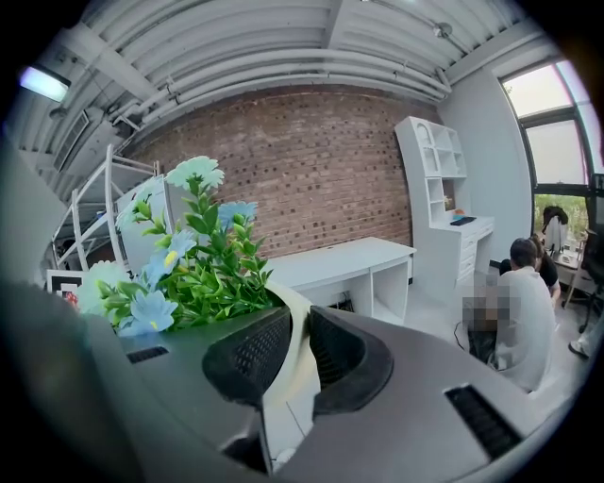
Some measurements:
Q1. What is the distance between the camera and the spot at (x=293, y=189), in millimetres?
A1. 1271 mm

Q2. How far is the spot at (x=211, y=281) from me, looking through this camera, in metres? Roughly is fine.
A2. 0.11 m

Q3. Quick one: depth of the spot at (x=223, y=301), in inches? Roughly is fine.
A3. 4 in

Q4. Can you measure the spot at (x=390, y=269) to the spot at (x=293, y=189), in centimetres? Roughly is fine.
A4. 111 cm

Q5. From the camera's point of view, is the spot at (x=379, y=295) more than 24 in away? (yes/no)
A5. yes

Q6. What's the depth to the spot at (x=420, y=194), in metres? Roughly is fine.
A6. 1.17 m

